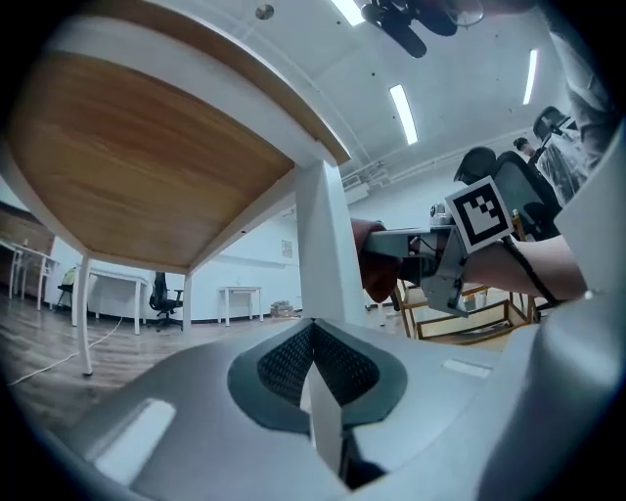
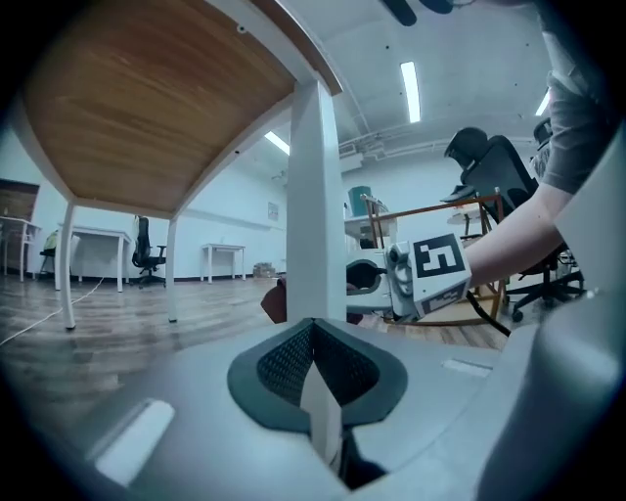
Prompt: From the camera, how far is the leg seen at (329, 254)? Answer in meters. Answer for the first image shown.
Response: 0.14

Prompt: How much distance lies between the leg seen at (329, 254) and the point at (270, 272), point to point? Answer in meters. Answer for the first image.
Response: 3.95

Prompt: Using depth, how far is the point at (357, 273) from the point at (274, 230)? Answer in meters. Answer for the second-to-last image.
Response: 4.30

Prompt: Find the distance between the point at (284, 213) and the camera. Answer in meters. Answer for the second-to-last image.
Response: 4.57

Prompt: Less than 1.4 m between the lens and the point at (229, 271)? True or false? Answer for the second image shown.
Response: False.

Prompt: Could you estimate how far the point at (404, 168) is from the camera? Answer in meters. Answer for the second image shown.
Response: 2.99

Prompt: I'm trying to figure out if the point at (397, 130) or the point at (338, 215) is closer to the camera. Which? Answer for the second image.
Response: point at (338, 215)

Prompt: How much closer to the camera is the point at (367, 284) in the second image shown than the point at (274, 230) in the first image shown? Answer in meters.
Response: 4.02

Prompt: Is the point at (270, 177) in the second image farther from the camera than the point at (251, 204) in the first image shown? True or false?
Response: True.

